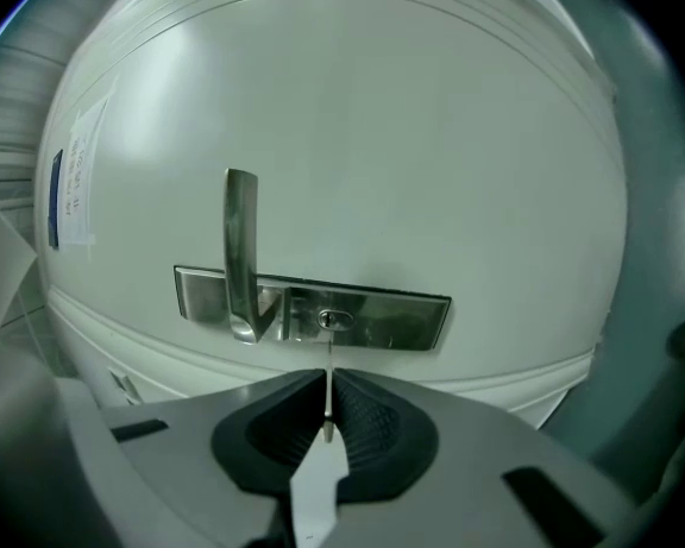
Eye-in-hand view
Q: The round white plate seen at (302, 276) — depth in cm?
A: not visible
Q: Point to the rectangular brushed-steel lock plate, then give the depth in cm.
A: (390, 319), 19.1 cm
